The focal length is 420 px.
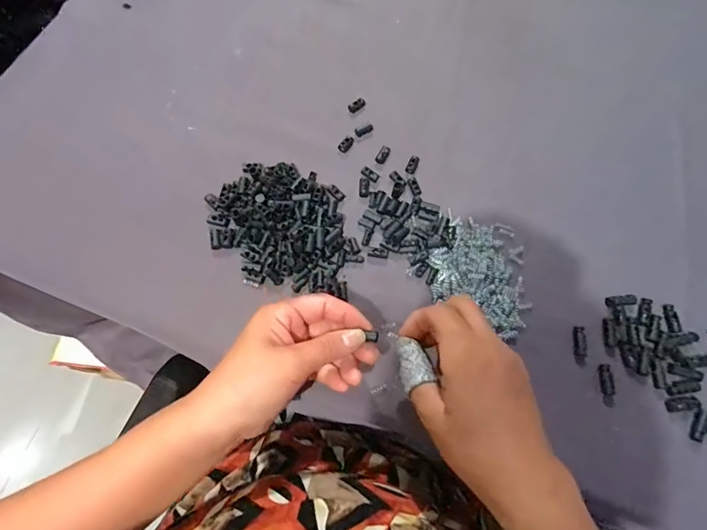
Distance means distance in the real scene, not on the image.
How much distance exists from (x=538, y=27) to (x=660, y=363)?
381 mm

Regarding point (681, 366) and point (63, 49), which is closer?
point (681, 366)

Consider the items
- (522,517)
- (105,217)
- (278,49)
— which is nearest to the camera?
(522,517)

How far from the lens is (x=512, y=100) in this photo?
482 millimetres

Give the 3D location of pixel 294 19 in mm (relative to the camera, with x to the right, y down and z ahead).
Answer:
(-69, -289, 489)

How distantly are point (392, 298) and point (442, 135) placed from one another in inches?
8.03

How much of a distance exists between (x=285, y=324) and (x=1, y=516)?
0.679 ft

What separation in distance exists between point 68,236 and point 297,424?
1.370 ft

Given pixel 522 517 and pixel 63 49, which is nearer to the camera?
pixel 522 517

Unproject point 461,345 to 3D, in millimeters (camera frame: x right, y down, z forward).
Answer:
(66, 49, 254)

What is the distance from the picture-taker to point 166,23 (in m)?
0.55

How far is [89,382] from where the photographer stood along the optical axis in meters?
0.85

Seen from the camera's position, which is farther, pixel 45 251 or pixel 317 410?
pixel 45 251

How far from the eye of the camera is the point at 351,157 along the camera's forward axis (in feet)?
1.42

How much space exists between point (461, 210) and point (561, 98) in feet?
0.64

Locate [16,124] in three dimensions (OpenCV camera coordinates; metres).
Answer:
(-0.391, -0.163, 0.483)

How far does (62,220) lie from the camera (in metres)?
0.56

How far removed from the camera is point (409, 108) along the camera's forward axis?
466 millimetres

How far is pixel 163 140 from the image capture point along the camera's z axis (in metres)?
0.62

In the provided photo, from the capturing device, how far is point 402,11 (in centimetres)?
52.1

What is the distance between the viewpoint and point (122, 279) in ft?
2.09

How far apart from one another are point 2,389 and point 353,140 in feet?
3.41

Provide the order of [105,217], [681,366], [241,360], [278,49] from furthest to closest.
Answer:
[105,217]
[278,49]
[681,366]
[241,360]
